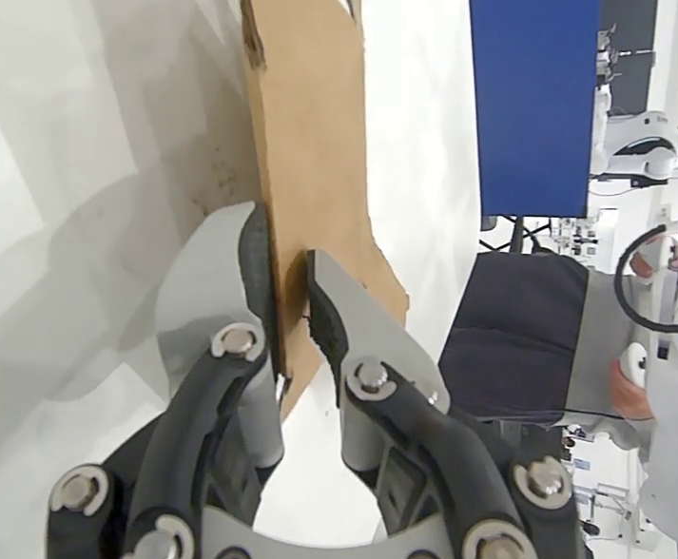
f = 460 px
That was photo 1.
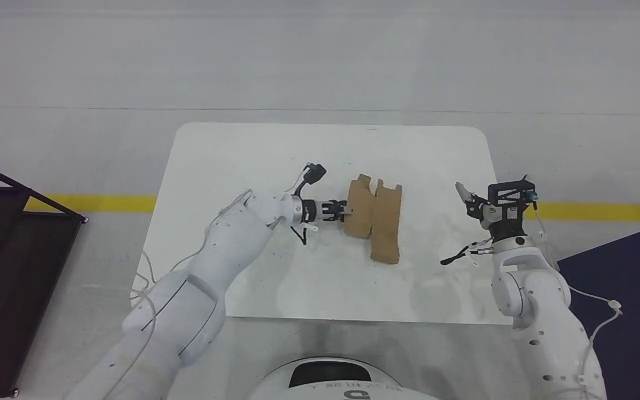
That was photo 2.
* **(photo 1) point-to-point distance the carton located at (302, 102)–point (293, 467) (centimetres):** 17.0
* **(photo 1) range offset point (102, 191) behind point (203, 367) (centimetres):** 3.3
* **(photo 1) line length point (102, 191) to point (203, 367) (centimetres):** 6.4
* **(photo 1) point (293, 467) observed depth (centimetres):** 22.2
